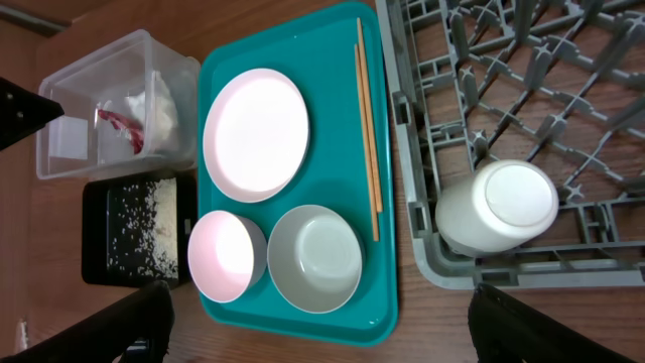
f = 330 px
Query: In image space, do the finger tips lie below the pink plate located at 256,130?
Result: Yes.
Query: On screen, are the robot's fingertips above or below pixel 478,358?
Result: The robot's fingertips appear above pixel 478,358 in the picture.
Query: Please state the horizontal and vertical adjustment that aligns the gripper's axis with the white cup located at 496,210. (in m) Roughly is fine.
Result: To line the gripper up with the white cup located at 496,210 in its own frame, it should move 0.12 m right and 0.04 m down.
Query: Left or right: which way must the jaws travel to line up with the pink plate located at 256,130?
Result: Left for the pink plate located at 256,130.
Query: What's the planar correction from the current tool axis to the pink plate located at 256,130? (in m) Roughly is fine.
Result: The gripper should go 0.09 m left and 0.06 m down.
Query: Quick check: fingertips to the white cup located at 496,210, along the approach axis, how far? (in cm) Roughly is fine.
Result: 12 cm.
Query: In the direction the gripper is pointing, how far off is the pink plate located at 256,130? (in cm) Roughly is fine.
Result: 38 cm from the fingertips.
